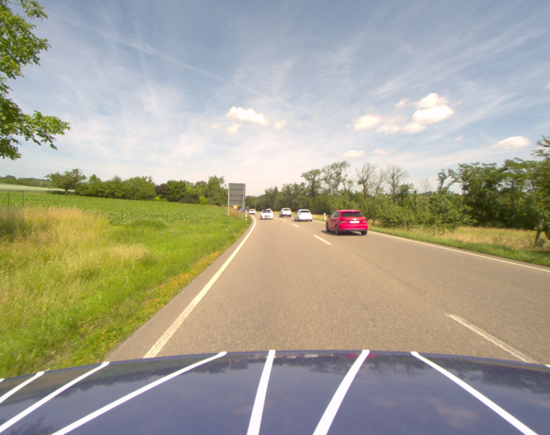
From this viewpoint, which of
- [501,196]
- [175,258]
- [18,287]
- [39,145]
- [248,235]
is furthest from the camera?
[501,196]

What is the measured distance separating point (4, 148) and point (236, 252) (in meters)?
7.44

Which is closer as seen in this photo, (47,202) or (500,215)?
(47,202)

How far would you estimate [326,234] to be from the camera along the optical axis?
17.2 metres

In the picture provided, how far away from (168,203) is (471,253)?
72.5 meters

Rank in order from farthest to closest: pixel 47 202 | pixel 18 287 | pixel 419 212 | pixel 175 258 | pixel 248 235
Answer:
pixel 47 202 → pixel 419 212 → pixel 248 235 → pixel 175 258 → pixel 18 287

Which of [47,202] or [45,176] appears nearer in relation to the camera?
[47,202]

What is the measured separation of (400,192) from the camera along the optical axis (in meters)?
79.6

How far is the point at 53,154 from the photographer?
24.4 feet

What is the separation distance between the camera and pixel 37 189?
75933mm

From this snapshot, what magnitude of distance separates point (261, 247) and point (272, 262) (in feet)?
11.0

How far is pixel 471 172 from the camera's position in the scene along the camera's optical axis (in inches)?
2902

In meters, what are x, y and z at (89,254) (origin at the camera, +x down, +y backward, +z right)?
(1.29, -9.68, -6.48)

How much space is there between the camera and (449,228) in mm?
21984

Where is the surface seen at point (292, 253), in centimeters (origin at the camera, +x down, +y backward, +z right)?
(135, -1040, 68)

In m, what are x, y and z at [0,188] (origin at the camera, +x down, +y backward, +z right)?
(-7.33, -69.65, -69.71)

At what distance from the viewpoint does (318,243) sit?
1298 cm

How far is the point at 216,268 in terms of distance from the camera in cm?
801

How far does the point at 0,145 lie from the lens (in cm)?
714

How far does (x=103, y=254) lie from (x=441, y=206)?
29.5 meters

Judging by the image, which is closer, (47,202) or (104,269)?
(104,269)

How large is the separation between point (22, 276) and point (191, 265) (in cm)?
397

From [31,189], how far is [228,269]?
93650 millimetres
